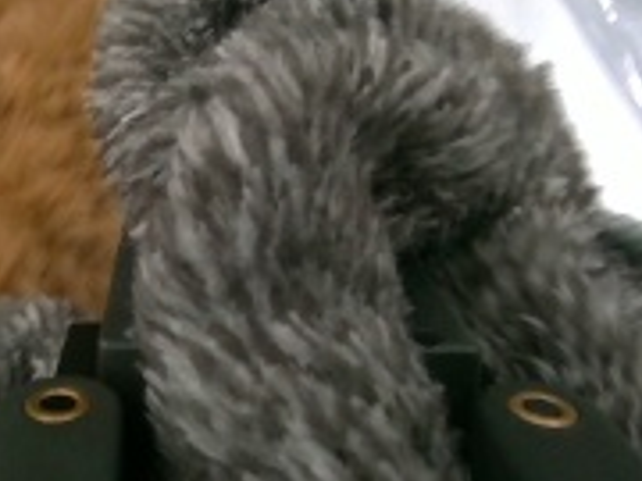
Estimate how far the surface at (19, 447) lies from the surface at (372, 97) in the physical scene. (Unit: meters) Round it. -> Estimated: 0.05 m.
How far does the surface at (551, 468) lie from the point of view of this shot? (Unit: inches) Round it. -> I'd say 3 in.
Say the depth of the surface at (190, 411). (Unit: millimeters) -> Close to 71 mm.
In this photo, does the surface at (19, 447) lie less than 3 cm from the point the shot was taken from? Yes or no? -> No.
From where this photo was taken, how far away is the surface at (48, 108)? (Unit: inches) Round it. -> Somewhere near 6 in.
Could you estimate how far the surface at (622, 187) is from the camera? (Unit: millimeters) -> The surface at (622, 187) sits about 249 mm away.
